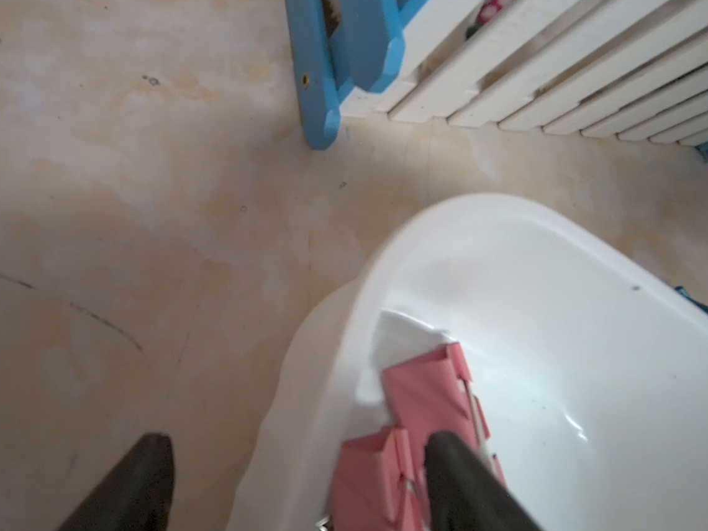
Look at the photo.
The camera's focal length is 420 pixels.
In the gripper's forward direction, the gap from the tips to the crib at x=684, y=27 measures 10 cm.
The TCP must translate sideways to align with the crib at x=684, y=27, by 14 cm right.
